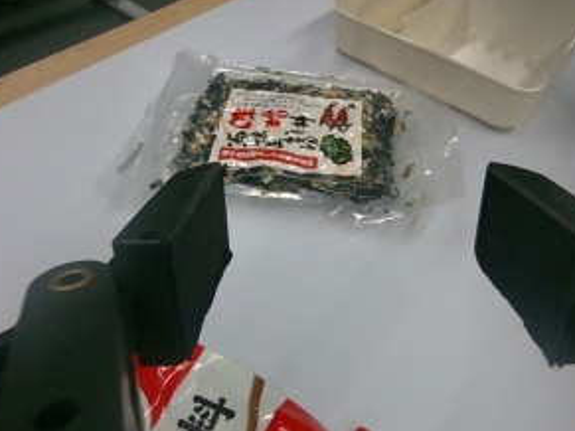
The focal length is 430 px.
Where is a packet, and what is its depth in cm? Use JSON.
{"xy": [214, 408], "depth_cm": 23.5}
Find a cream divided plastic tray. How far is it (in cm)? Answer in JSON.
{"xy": [473, 36], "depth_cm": 48.6}
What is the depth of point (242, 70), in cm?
41.3
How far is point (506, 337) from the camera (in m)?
0.277
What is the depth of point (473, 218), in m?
0.337
